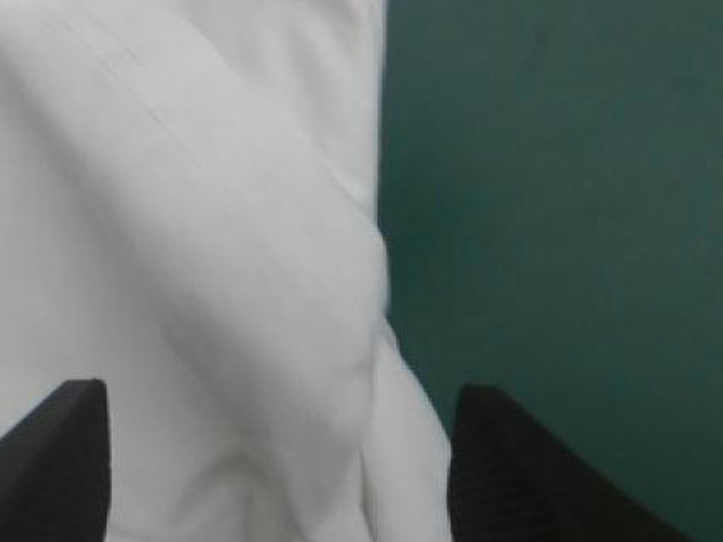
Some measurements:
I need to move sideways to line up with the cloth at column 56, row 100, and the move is two inches left.
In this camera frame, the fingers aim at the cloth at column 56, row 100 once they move up.
